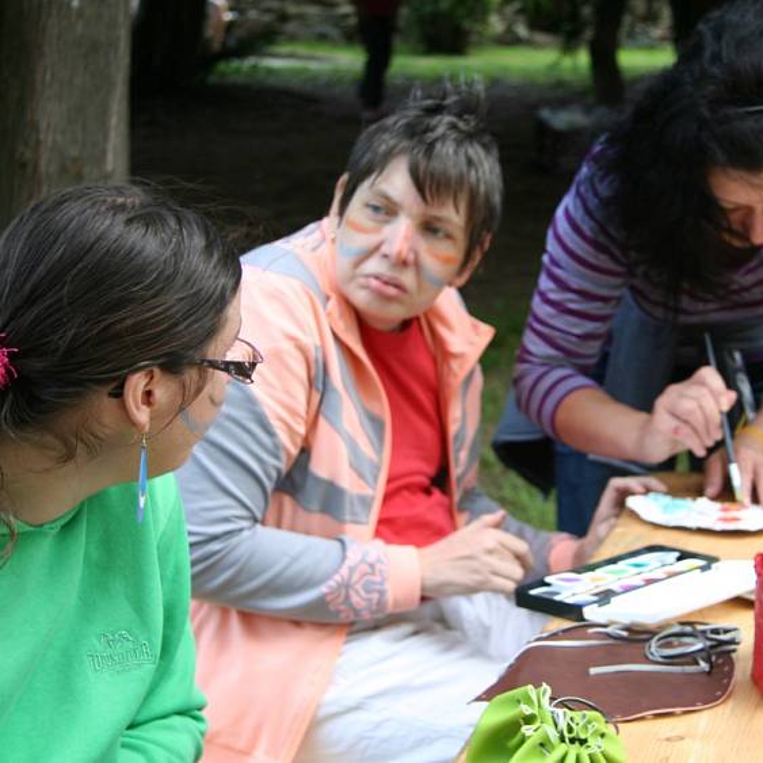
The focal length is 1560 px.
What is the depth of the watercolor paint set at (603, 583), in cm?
212.3
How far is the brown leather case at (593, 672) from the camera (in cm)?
183.3
